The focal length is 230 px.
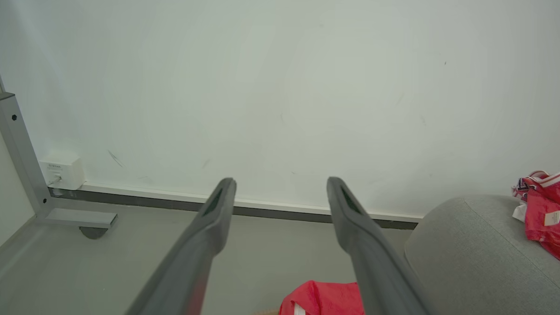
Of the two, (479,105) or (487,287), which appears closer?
(487,287)

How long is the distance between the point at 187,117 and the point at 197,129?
0.042 meters

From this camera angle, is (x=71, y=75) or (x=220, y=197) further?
(x=71, y=75)

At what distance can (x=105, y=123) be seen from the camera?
60.6 centimetres

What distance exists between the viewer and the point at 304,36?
21.90 inches

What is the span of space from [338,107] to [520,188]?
0.458 m

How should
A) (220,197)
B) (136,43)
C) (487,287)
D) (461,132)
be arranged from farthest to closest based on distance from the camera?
(461,132) → (136,43) → (487,287) → (220,197)

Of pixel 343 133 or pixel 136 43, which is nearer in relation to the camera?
pixel 136 43

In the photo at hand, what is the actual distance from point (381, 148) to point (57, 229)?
38.99 inches

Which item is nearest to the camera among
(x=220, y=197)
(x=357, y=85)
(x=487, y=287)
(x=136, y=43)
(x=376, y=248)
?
(x=376, y=248)

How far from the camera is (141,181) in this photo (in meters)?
0.702

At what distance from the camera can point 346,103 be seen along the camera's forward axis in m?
0.642

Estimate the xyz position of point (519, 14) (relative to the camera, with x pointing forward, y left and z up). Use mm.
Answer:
(563, -619, 371)

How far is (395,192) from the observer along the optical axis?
0.816m

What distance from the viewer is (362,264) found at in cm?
7.0

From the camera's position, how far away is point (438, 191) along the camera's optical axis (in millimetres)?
829

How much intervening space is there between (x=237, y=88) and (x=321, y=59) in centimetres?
22.6

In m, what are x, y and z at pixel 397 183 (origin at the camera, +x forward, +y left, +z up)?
(0.795, -0.413, -0.092)

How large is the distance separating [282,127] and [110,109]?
46.4cm

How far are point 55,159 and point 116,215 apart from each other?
0.805 ft

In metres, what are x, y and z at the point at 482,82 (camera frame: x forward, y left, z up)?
(0.645, -0.583, 0.216)

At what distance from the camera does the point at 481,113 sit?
2.269 feet

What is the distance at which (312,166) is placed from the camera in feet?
2.400
